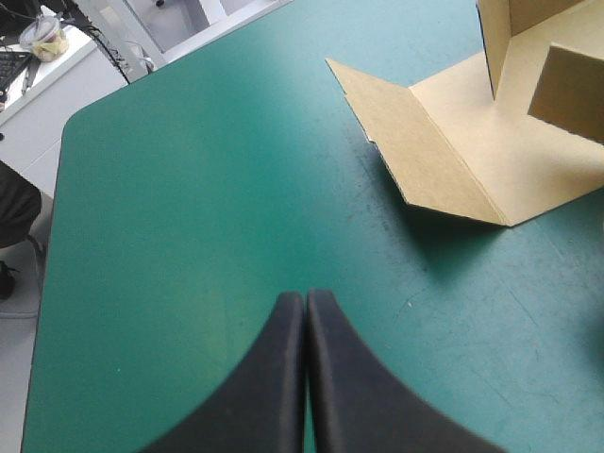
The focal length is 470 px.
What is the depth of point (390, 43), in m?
0.521
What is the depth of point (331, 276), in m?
0.375
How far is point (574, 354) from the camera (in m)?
0.286
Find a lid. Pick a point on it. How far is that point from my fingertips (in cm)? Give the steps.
Where the fingertips would meet: at (304, 325), depth ≈ 12.0 cm
Lid: at (42, 28), depth ≈ 144.0 cm
Forward = object depth - fingertip depth = 144.0 - 12.0 = 132.0 cm
Right of the fingertips ≈ -78.1 cm
Down from the fingertips ≈ -56.5 cm
Distance = √(forward² + right² + down²) = √(132.0² + (-78.1)² + (-56.5)²) = 163.4 cm
